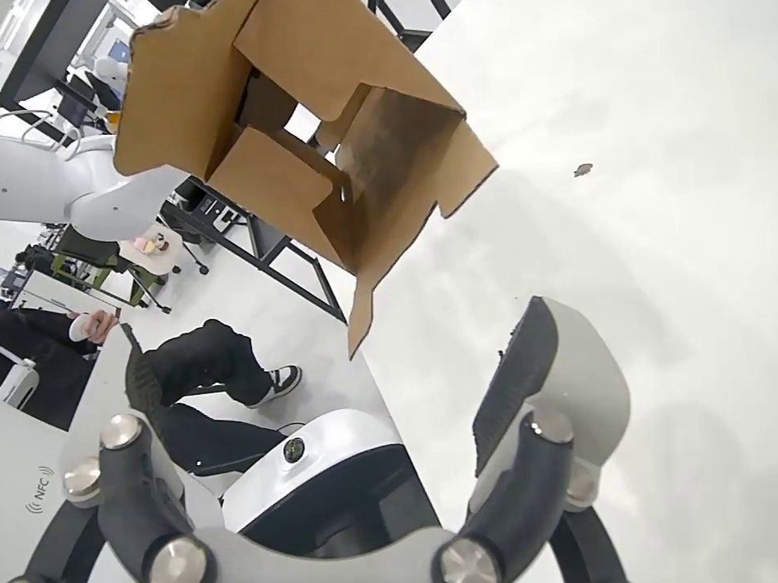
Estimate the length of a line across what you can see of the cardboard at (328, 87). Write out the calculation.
Actual span ≈ 7.7 cm
Edge pixels: (236, 203), (381, 21)
Apparent span = √((381 − 236)² + (203 − 21)²) = 233 px
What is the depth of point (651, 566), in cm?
17.6
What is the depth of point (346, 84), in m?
0.116
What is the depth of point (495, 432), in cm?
8.2
